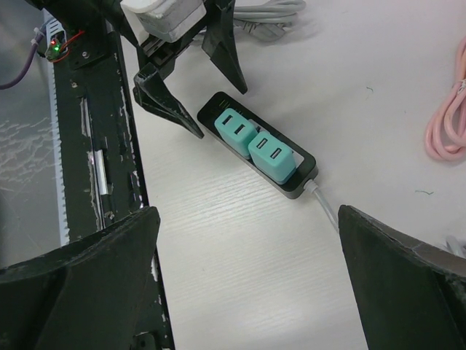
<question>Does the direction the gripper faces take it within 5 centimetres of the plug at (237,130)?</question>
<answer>no</answer>
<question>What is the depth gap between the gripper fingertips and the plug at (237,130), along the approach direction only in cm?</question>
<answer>15.3 centimetres</answer>
